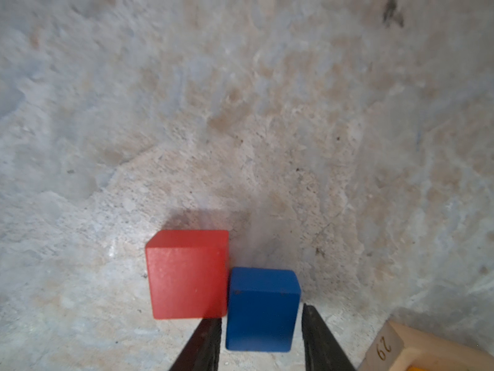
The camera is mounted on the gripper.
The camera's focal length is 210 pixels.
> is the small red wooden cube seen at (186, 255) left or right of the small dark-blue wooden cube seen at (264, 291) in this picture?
left
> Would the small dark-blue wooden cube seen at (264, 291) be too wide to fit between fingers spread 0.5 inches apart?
yes
